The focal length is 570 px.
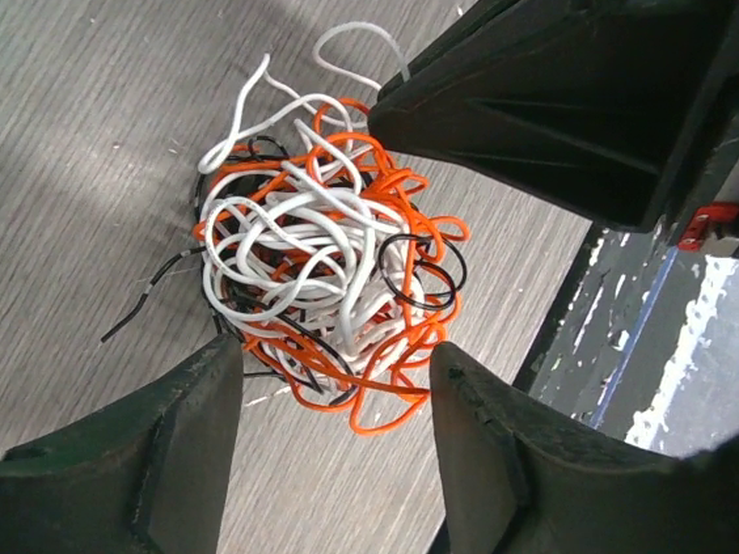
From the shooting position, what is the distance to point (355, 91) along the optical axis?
209 mm

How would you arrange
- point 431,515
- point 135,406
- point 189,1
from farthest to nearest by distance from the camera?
1. point 431,515
2. point 189,1
3. point 135,406

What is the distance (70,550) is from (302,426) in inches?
6.62

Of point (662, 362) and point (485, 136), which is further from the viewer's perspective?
point (662, 362)

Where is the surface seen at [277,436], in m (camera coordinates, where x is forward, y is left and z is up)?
(0.217, 0.036, -0.062)

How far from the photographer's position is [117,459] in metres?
0.069

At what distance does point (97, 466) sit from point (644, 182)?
0.133m

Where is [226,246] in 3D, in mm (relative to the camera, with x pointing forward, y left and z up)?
(152, 39, 8)

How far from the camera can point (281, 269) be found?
0.507 feet

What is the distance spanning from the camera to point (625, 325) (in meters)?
0.326

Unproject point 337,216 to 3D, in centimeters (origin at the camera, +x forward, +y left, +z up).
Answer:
(15.2, 0.9, 1.6)

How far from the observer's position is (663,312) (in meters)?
0.343

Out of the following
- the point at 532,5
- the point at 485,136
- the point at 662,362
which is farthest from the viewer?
the point at 662,362

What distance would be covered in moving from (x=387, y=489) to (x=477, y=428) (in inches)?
6.74

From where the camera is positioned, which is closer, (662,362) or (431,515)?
(431,515)

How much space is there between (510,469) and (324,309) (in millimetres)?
82

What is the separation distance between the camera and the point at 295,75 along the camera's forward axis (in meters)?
0.195

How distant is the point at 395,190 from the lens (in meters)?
0.165

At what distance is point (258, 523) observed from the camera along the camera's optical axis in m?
0.219

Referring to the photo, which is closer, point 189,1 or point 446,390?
point 446,390

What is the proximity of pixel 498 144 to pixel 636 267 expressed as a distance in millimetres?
207

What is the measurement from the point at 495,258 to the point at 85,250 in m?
0.173

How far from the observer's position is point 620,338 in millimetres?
326
